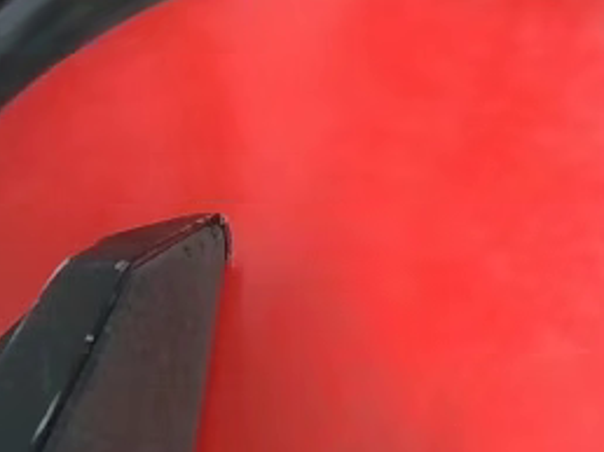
1. Point (378,289) — depth?
Roughly 107 mm
2. distance from camera to point (298,347)?
Roughly 105 mm
3. Which is nearer to us in this shot, point (111,326) or point (457,179)?
Point (111,326)
4. Guess how far point (565,202) is from the lens.
Roughly 110 mm
5. whats closer to the camera point (385,3) or point (22,380)
Point (22,380)
6. What is the Euclidean distance between point (457,179) and point (111,326)?
Roughly 54 mm
7. Estimate how far point (298,347) lies from point (385,3) in the physical scene.
Roughly 50 mm
